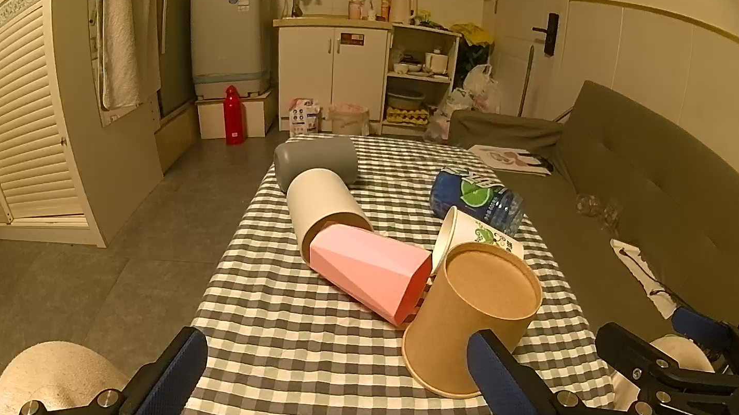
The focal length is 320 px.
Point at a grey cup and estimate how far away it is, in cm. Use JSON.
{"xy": [316, 160], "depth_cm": 40.5}
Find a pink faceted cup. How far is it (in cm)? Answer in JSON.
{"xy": [368, 272], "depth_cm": 25.0}
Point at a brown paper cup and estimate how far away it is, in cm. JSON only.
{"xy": [472, 316], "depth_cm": 17.3}
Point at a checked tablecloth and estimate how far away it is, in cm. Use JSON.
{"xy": [306, 362], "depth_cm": 23.2}
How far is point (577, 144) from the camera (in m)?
0.998
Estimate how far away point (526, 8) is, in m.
1.332
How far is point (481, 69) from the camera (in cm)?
188.8
